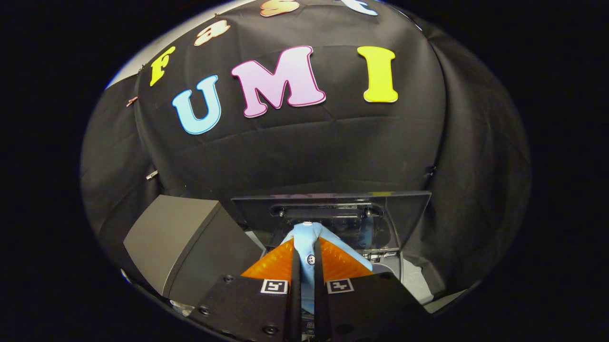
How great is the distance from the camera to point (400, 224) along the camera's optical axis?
23.7 centimetres

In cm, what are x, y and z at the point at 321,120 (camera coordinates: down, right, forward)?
(-26.1, 5.5, 61.2)

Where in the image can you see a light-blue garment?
(307, 237)

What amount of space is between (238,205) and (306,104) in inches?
20.14

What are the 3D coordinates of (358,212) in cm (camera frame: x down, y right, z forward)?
(7.0, 7.9, 22.9)

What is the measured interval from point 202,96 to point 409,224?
95.0cm

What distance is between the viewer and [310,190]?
2.810ft

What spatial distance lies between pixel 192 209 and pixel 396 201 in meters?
0.399

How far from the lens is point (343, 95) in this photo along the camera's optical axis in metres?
0.536

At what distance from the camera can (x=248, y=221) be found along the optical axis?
12.63 inches

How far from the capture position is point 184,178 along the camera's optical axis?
2.711 feet

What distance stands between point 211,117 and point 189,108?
17.3 cm

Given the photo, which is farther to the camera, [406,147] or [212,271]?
[406,147]

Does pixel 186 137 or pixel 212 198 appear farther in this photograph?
pixel 212 198

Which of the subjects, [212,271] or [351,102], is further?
[351,102]

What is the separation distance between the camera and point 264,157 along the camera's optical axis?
0.741m

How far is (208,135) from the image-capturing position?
64.7 cm

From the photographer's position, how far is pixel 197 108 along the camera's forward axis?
54.7 centimetres
